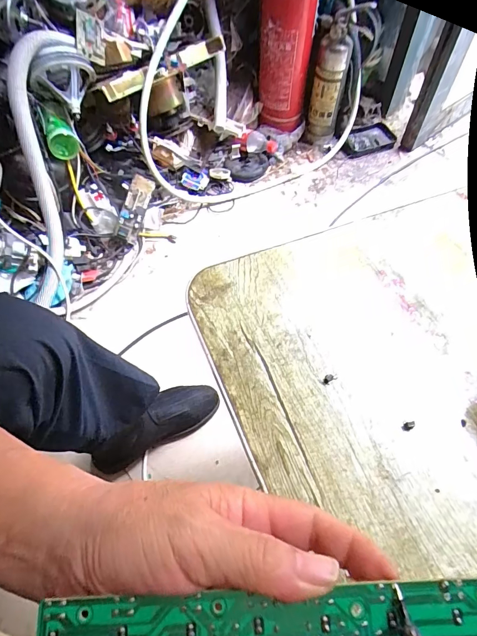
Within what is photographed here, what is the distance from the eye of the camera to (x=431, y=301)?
356 millimetres

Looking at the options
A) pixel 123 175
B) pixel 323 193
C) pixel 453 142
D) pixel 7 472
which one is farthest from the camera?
pixel 453 142

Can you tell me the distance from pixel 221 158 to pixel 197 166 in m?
0.104

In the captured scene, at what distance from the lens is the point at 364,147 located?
1.191 m

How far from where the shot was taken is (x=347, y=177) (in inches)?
45.65

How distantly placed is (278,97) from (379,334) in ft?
3.379

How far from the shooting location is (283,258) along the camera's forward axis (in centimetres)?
38.3

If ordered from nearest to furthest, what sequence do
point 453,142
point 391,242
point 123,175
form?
point 391,242 < point 123,175 < point 453,142

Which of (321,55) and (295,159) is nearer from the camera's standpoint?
(321,55)

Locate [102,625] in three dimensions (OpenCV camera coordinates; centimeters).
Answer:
(-5.6, 12.7, 15.4)

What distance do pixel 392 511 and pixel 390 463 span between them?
3.2 centimetres

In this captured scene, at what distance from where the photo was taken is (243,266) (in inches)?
14.90

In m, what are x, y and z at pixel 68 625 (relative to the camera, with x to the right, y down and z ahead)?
(-0.070, 0.126, 0.153)

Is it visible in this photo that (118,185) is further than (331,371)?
Yes

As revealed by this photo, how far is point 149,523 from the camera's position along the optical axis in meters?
0.161

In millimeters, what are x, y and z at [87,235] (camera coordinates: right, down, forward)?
(-395, -216, 979)

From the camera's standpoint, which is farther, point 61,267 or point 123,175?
point 123,175

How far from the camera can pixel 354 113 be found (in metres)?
1.169

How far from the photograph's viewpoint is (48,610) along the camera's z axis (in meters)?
0.154

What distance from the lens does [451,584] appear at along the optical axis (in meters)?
0.161

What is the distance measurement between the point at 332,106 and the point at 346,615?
1.251 m

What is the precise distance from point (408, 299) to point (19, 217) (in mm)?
981

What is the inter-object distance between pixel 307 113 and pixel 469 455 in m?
1.172
